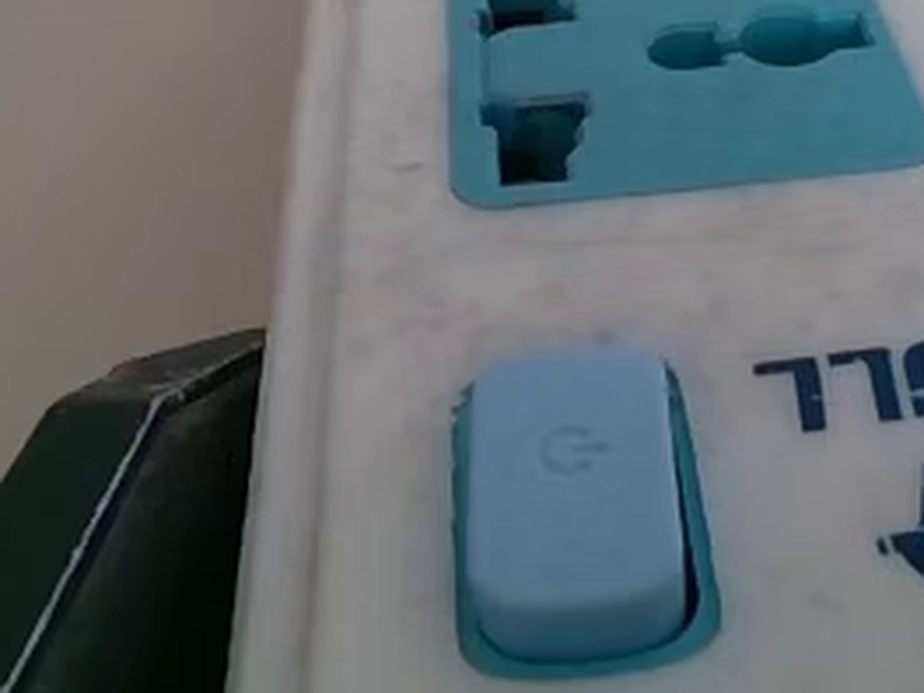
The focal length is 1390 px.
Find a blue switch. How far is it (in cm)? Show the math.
Position in the image: (565, 526)
Edges: (564, 348), (587, 669)
Span in the image = √((587 − 564)² + (669 − 348)²) = 322 px
Real span ≈ 1.6 cm
Depth = focal length × real span / span in the image = 1390 × 1.6 / 322 = 6.9 cm
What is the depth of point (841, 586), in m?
0.065
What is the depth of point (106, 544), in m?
0.066
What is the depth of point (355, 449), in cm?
7.1
